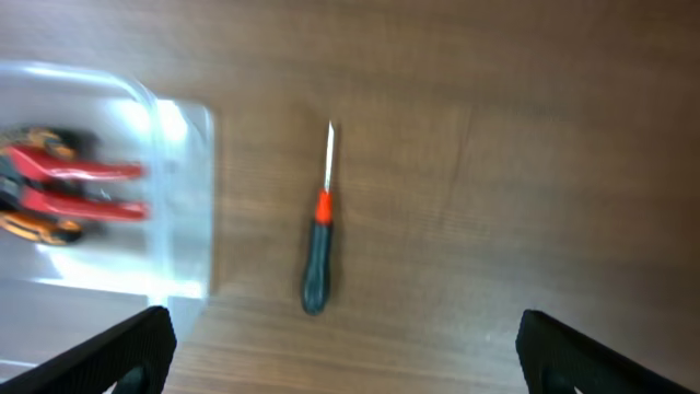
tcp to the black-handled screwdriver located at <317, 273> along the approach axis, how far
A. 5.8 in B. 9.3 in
A
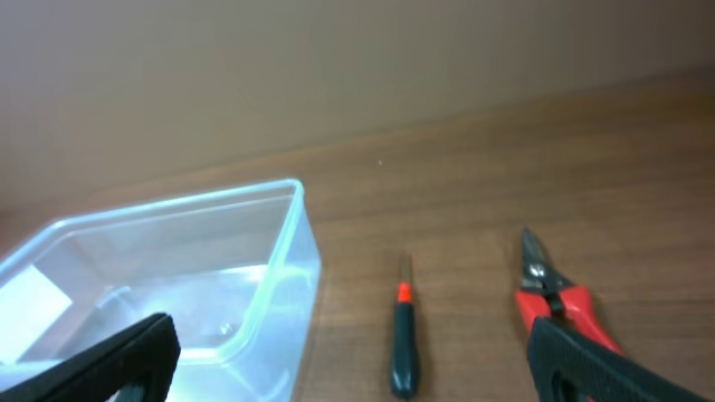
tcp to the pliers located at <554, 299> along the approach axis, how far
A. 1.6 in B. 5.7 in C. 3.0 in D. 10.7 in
B
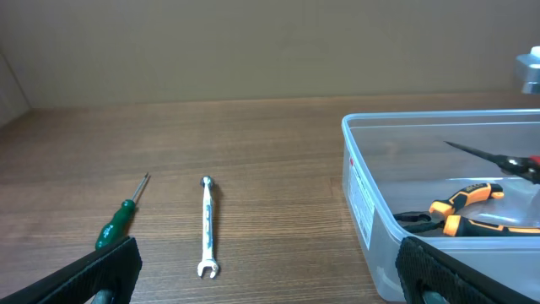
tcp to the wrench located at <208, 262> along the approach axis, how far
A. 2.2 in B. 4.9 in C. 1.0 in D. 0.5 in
B
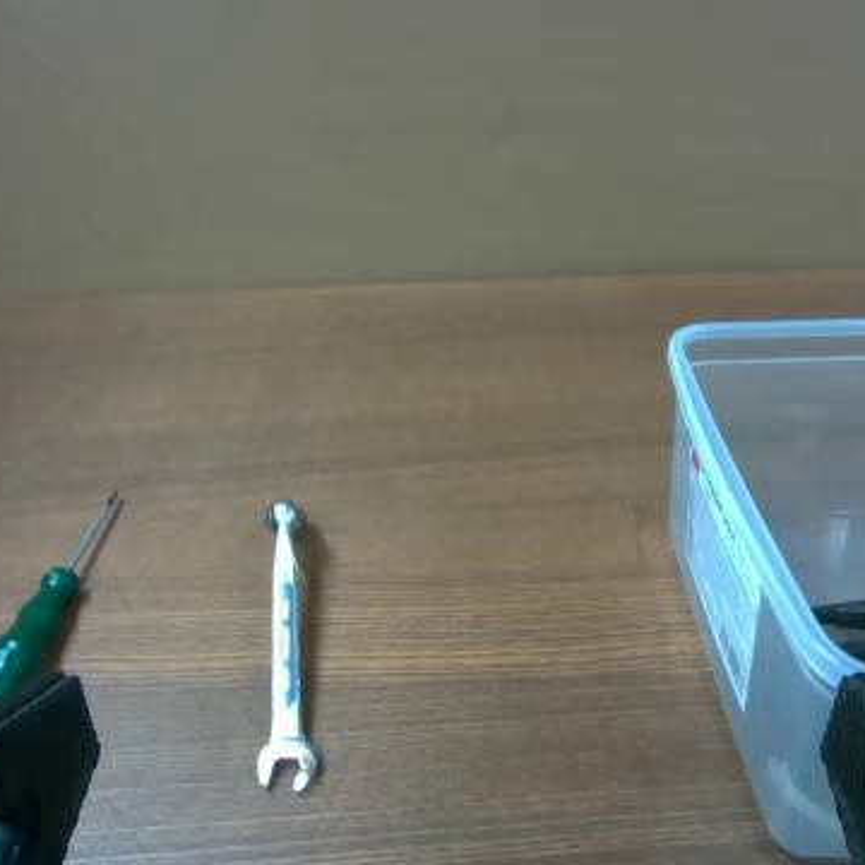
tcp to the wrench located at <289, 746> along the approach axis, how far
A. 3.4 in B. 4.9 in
B
